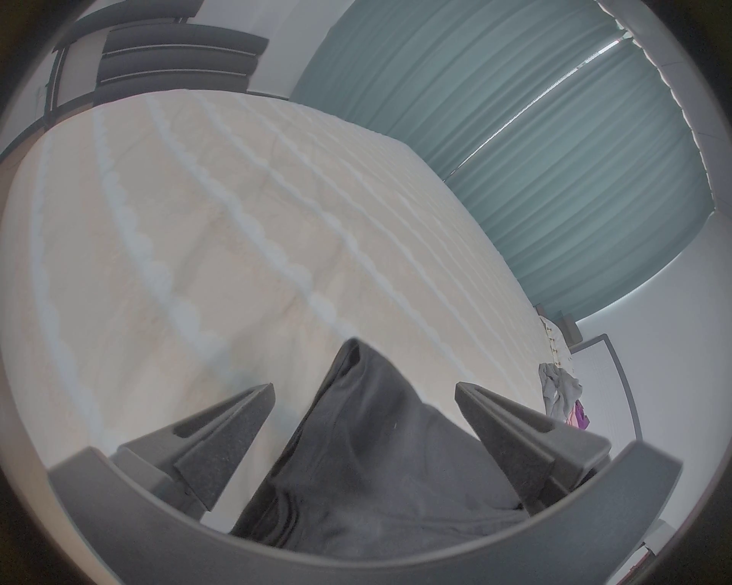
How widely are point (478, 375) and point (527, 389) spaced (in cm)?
28.2

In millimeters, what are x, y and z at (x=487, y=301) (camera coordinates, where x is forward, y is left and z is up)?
(412, -280, -19)

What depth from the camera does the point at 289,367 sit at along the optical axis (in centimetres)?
11.5

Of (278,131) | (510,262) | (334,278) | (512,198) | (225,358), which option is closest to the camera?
(225,358)

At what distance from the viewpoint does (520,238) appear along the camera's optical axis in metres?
1.245

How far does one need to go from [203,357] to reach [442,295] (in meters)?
0.285

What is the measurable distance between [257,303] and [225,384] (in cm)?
5.4

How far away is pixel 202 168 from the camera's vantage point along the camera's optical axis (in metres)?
0.132

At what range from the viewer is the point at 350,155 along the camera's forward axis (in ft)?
1.144

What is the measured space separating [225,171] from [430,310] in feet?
0.906

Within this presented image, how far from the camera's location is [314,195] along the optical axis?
21.0 cm

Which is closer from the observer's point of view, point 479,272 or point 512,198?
point 479,272

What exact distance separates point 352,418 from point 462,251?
47.2 cm

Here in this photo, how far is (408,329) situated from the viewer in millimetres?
201

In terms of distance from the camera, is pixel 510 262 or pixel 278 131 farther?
pixel 510 262

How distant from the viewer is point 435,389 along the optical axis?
0.605 feet

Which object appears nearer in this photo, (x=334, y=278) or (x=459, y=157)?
(x=334, y=278)

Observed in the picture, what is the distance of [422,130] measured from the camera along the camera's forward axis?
118.3cm

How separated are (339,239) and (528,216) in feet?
5.328

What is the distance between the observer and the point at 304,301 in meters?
0.143

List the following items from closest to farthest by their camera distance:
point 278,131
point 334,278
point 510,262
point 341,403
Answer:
point 341,403 < point 334,278 < point 278,131 < point 510,262

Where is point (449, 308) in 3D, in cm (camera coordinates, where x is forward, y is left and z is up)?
(27.8, -12.4, -2.2)

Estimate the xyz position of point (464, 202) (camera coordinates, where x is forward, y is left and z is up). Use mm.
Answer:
(1319, -753, 688)
